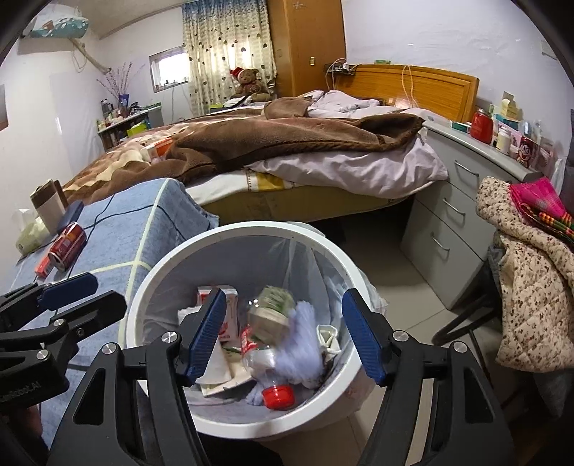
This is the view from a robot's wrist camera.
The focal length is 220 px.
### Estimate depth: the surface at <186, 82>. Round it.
It's roughly 1.97 metres from the lens.

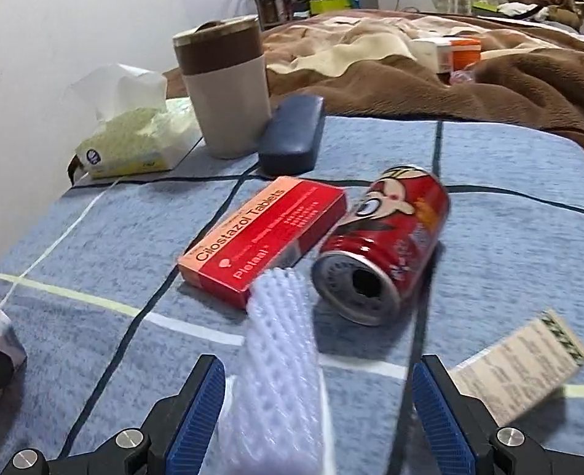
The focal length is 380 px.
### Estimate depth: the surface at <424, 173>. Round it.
It's roughly 0.21 metres from the lens.

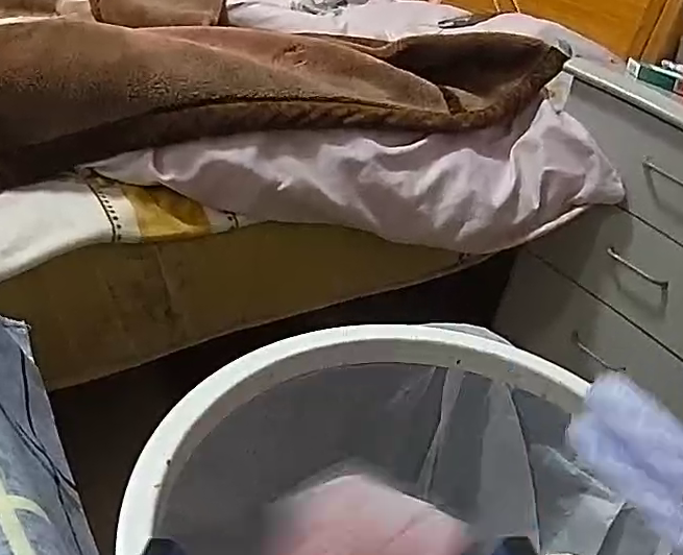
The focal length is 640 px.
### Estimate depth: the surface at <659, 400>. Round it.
It's roughly 0.81 metres from the lens.

